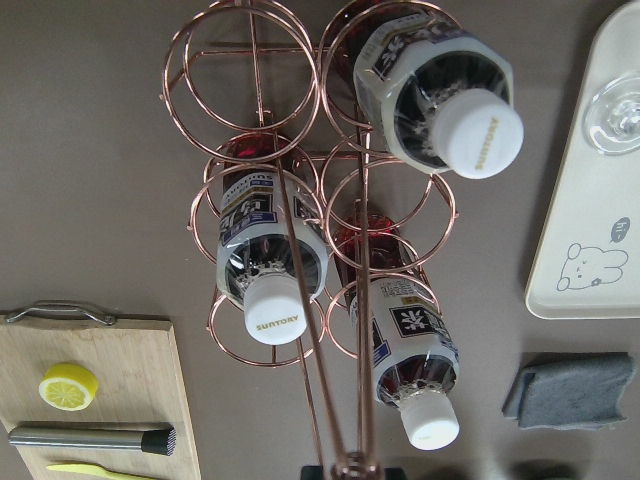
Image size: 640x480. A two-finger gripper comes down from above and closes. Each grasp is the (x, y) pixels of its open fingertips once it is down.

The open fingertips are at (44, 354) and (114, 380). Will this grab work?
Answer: No

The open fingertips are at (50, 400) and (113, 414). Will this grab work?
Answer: No

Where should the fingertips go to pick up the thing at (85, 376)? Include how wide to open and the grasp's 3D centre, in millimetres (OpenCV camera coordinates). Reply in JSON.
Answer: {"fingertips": [[37, 369], [106, 394]], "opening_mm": 77, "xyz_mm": [-275, 154, 514]}

